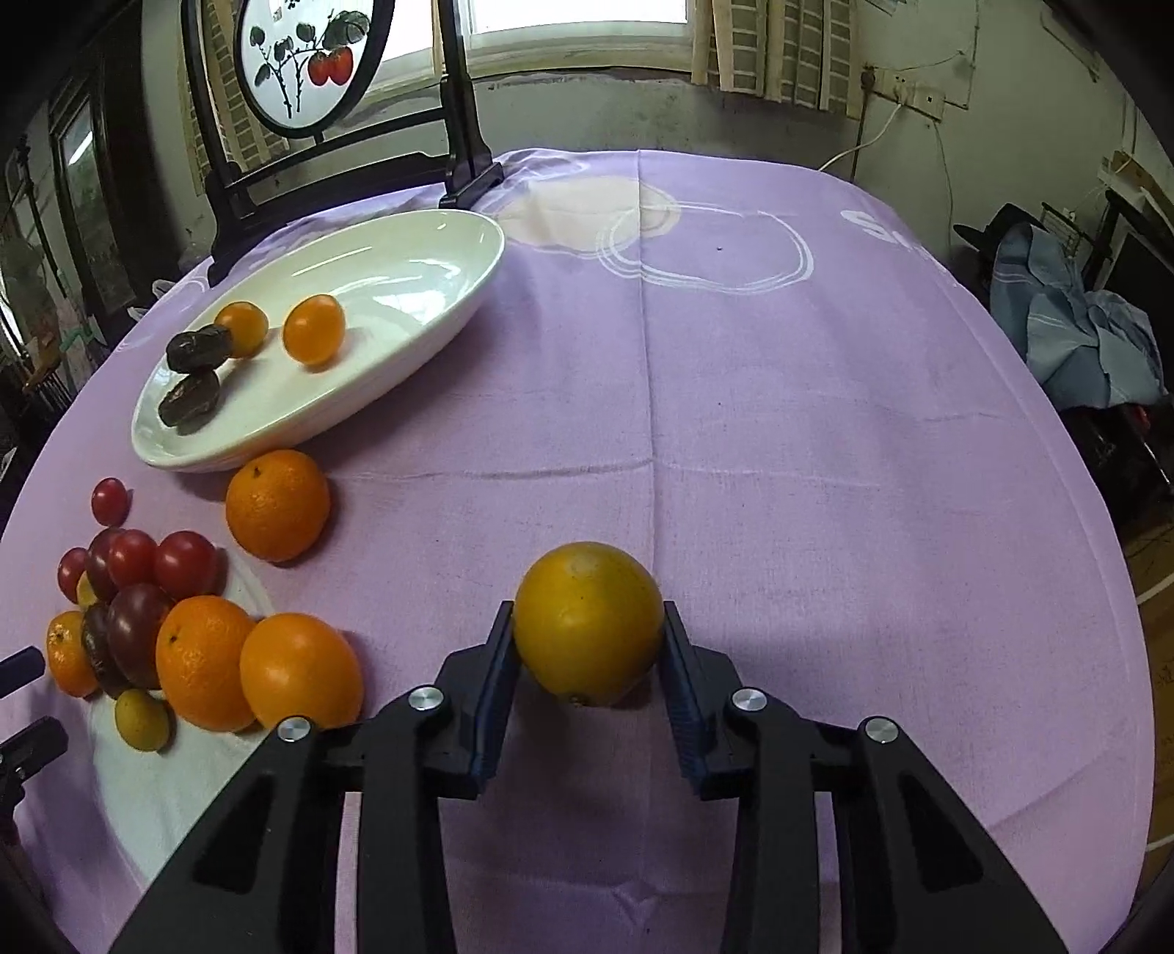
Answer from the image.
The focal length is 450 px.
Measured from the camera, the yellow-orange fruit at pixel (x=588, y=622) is 3.6 inches away.
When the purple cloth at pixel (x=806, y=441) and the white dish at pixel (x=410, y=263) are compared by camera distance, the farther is the white dish.
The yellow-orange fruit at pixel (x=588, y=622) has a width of 1.3 inches.
